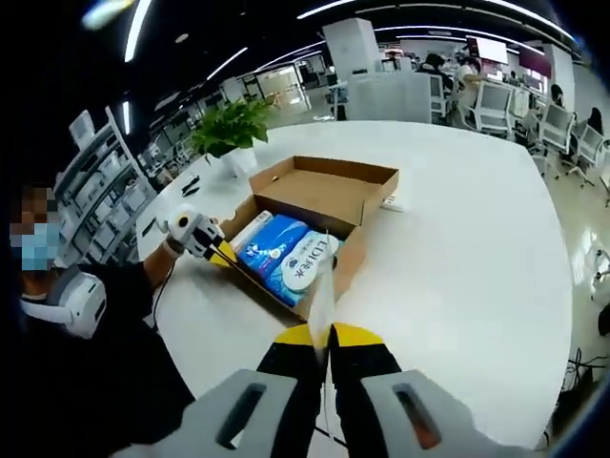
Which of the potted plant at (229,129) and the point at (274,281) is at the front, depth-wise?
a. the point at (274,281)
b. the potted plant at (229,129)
a
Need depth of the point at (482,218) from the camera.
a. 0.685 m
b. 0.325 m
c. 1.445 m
b
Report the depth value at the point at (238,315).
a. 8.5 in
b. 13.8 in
b
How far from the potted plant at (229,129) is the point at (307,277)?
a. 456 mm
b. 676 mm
b
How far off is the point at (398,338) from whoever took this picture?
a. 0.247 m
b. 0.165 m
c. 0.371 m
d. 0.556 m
a
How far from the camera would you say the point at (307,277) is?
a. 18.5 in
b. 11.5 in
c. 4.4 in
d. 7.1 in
b
